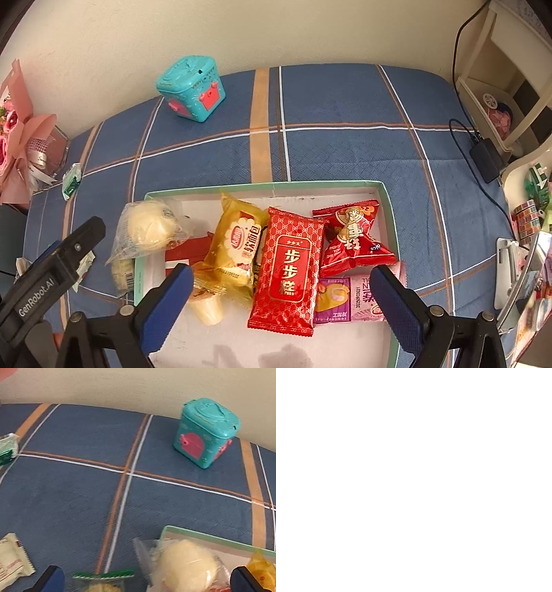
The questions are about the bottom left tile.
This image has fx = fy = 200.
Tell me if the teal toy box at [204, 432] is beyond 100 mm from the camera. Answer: Yes
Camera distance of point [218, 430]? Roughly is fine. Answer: From the lens, point [218, 430] is about 255 mm away.
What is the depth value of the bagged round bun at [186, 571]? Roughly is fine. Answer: From the lens, the bagged round bun at [186, 571] is about 152 mm away.
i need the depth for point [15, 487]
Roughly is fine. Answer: Point [15, 487] has a depth from the camera of 262 mm.
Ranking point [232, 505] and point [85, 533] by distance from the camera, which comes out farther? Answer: In terms of distance to the camera, between point [232, 505] and point [85, 533] the larger belongs to point [232, 505].
